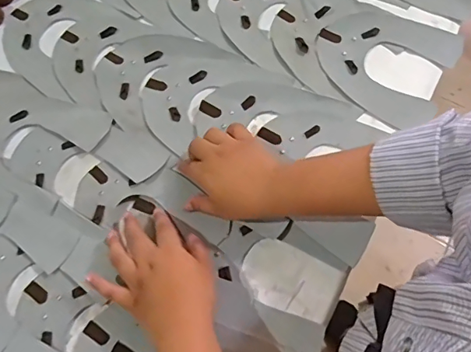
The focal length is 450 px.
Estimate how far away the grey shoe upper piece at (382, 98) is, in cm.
54.9
